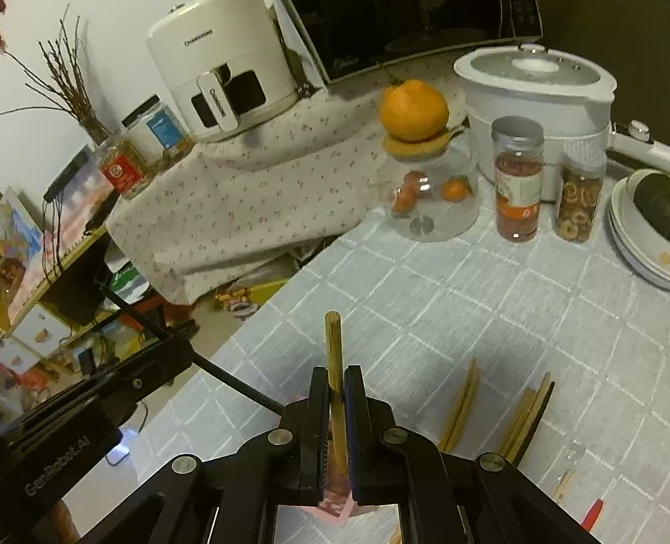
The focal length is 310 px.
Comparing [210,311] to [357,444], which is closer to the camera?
[357,444]

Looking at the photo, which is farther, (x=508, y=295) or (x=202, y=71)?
(x=202, y=71)

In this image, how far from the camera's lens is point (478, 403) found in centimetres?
25.2

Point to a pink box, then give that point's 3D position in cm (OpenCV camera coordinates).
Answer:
(336, 504), at (0.1, 15.3, 16.5)

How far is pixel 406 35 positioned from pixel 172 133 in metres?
0.471

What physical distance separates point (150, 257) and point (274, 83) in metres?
0.477

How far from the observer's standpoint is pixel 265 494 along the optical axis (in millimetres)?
56

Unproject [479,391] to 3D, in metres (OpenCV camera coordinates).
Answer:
(0.138, 0.113, 0.260)

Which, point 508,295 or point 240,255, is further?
point 240,255

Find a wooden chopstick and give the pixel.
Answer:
(333, 345)

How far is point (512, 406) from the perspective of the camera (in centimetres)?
23.7

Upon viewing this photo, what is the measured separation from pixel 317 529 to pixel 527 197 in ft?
1.341

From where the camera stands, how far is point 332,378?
0.107 metres

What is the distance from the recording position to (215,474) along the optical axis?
0.062m

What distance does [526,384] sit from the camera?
244mm

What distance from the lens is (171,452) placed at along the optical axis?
33.1cm

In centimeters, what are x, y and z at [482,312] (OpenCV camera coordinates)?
(16.0, 4.2, 30.9)

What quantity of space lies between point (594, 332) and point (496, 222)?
19.4 cm

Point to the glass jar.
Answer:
[430, 193]

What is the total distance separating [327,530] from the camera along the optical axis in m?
0.220
